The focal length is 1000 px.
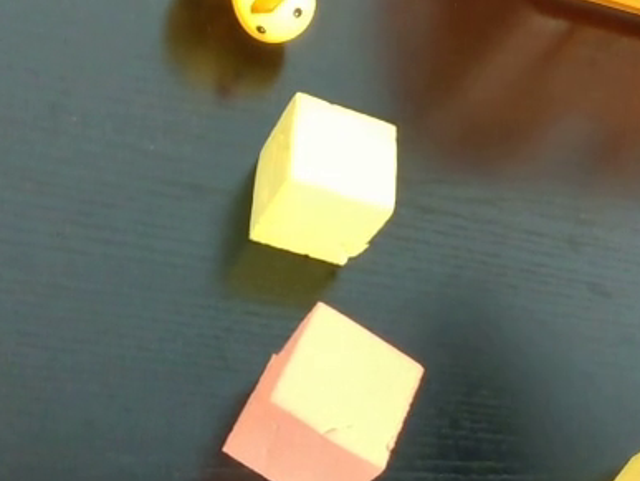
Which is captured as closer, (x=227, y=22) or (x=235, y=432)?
(x=235, y=432)

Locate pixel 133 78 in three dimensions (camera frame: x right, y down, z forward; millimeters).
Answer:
(-65, -56, 351)

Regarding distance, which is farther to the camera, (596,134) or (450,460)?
(596,134)

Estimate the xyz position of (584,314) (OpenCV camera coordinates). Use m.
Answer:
(0.102, 0.029, 0.382)

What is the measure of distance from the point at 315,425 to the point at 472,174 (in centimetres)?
16.9

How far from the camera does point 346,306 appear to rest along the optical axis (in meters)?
0.337

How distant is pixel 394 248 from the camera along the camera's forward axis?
0.360m

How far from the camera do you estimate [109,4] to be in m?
0.366

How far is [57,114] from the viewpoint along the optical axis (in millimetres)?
330

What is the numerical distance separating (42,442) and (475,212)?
19.0 cm

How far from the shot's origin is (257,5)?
1.204ft

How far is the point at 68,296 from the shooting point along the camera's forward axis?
0.296 metres

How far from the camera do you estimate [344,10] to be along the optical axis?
0.419m

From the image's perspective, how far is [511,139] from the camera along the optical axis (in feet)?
1.379

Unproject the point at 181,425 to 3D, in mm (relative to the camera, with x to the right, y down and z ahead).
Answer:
(-40, 53, 288)

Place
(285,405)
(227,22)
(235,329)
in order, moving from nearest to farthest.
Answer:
(285,405) → (235,329) → (227,22)

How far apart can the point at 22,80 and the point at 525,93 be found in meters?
0.218

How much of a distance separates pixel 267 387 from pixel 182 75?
138 millimetres

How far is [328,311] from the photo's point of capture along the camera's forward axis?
28.5 cm

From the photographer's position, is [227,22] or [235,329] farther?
[227,22]

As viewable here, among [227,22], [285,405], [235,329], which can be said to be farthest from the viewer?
[227,22]

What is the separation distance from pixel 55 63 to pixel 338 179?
0.347 ft
